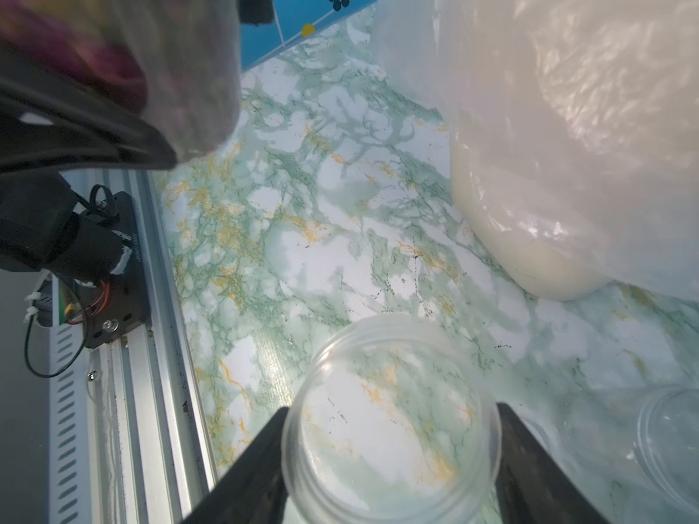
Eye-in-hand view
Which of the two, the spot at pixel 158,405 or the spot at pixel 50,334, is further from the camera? spot at pixel 50,334
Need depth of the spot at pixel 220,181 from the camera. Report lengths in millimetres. 422
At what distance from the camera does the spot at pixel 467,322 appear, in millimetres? 278
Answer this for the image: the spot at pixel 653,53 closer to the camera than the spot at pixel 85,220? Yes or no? Yes.
